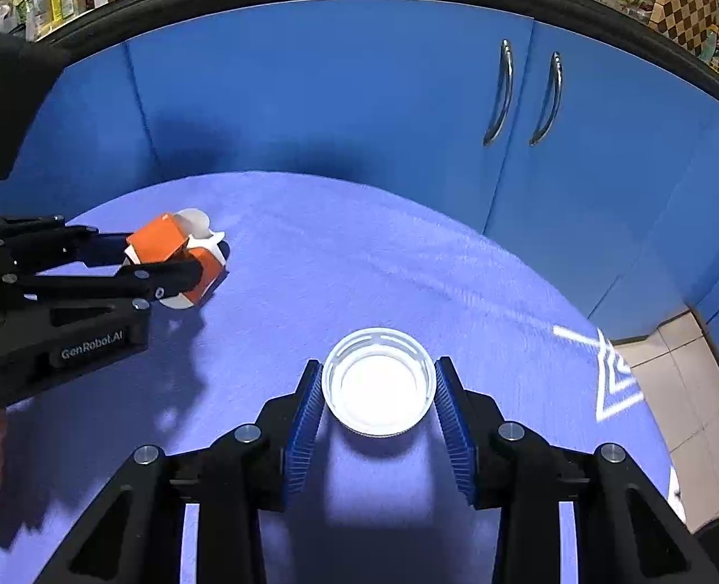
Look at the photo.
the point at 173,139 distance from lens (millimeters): 278
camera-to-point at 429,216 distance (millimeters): 242
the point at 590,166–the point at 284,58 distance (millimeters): 378
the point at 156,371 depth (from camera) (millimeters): 163
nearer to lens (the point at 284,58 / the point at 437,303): point at 437,303
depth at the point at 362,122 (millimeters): 296
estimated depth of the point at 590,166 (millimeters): 353
